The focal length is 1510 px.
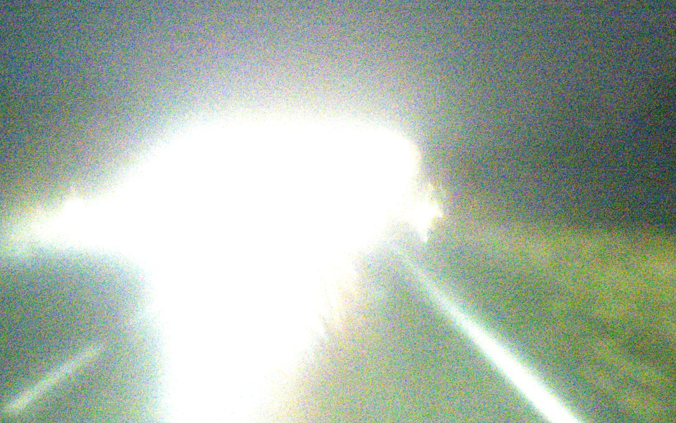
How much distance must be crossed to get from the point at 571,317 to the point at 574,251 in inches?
486

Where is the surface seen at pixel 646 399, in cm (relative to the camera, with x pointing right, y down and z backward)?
(222, 134, -1087)

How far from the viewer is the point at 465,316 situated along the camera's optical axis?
1729cm

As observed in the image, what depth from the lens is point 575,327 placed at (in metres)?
16.4

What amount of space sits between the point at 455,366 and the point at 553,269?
15249mm

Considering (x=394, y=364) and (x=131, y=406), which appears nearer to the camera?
(x=131, y=406)

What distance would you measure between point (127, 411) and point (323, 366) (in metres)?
2.97

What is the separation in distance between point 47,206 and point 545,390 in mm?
37110

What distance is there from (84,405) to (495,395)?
292 cm

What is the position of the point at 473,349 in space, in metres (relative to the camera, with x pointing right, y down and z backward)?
(1.26, 1.28, -14.13)

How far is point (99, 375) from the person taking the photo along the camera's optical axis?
39.6 ft

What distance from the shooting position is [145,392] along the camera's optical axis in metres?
10.9

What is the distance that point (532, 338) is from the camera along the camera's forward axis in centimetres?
1558

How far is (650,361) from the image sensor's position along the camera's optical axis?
1326 centimetres

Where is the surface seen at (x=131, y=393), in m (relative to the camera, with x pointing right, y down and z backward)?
(-1.48, 1.29, -10.84)

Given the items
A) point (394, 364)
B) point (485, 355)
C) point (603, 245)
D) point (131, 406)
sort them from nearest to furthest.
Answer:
point (131, 406), point (394, 364), point (485, 355), point (603, 245)

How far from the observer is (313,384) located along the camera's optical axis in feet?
37.9

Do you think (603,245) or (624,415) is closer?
(624,415)

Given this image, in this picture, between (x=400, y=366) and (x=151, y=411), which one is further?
(x=400, y=366)

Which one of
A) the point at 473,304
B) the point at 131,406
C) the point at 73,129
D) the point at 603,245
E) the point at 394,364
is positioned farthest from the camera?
the point at 73,129

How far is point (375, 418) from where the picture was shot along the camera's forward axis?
966cm

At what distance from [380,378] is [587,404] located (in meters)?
2.14

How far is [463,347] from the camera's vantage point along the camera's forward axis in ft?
47.8
